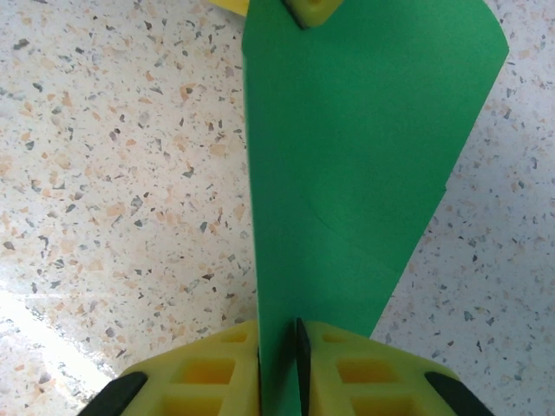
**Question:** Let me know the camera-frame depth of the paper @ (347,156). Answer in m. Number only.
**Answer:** 0.111

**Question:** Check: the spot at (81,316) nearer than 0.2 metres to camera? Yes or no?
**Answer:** yes

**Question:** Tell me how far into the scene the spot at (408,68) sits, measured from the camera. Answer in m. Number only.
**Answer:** 0.116

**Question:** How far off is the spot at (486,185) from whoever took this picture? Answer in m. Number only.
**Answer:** 0.126

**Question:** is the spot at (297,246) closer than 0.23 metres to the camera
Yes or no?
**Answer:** yes

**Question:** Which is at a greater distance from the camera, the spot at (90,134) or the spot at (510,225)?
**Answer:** spot at (510,225)

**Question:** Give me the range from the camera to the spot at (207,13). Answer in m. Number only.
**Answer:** 0.108

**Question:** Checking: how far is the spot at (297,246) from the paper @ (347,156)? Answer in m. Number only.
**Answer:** 0.034

